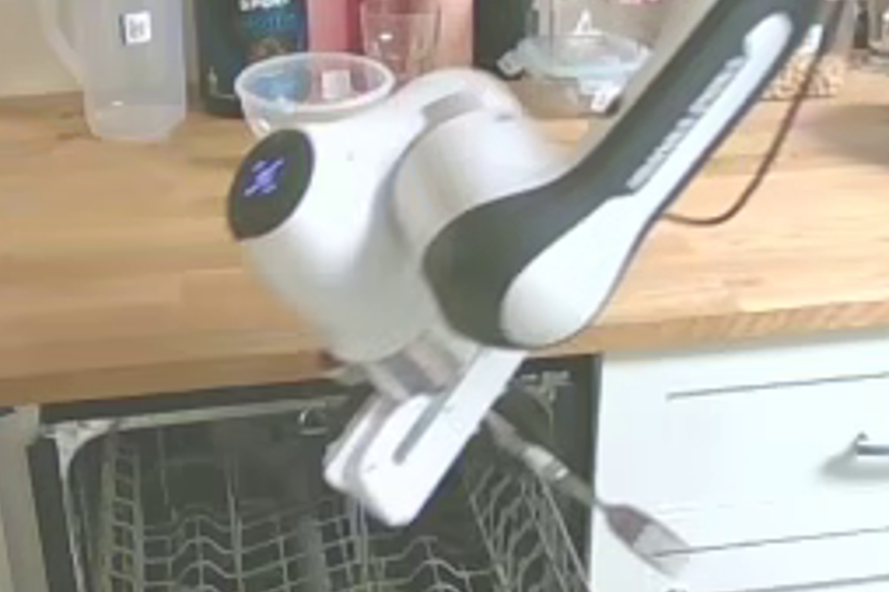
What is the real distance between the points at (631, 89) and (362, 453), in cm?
29.8
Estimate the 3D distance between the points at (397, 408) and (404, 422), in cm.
1.2
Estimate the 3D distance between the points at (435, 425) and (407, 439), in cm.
2.2
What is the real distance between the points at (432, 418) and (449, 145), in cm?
21.1
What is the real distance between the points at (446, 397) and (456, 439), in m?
0.034
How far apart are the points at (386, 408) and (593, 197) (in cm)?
24.0
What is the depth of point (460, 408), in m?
0.894
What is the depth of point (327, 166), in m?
0.759
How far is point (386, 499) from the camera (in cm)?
87.2
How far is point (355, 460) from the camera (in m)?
0.851
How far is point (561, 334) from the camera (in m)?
0.707
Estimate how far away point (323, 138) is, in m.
0.776
